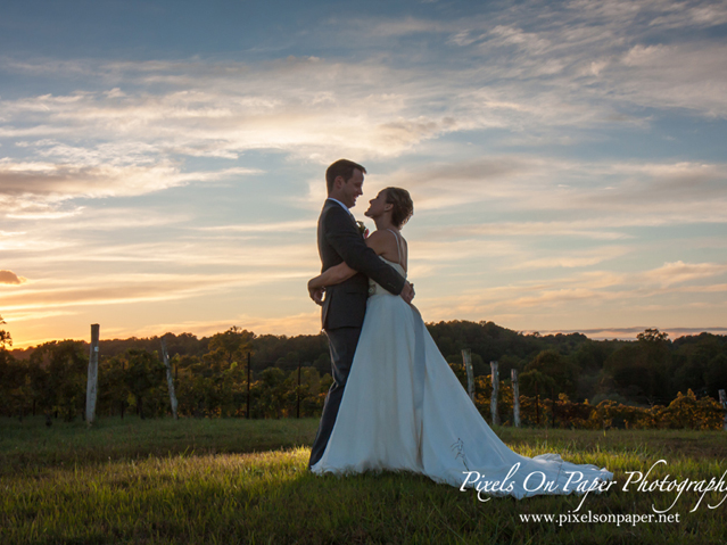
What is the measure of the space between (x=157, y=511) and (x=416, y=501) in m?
1.45

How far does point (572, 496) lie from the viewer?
325 centimetres

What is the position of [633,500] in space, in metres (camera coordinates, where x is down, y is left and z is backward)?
(1.25, -1.48, -3.17)

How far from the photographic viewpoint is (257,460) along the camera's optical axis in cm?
507

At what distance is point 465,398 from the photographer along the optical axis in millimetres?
4307

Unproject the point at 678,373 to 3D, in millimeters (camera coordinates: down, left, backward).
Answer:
(8528, -26521, -48561)

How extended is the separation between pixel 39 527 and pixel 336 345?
223cm

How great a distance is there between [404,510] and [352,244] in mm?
1987

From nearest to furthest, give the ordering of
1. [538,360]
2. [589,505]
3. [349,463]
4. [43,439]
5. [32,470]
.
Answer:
[589,505]
[349,463]
[32,470]
[43,439]
[538,360]

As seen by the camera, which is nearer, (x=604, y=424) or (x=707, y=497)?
(x=707, y=497)

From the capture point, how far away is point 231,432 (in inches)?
452

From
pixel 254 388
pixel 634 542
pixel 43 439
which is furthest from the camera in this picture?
pixel 254 388

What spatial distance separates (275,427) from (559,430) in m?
6.38

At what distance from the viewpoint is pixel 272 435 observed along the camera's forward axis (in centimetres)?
1064

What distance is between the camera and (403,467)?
403 cm

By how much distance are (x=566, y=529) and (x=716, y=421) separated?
24655 millimetres

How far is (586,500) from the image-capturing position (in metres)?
3.17

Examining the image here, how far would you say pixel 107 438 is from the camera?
9.98m

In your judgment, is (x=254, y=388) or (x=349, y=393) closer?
(x=349, y=393)

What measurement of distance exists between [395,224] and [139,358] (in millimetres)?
17176

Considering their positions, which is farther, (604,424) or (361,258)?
(604,424)

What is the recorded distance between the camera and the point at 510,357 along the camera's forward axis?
5123 cm

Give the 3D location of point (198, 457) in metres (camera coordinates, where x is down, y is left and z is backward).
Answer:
(1.84, 1.64, -5.69)
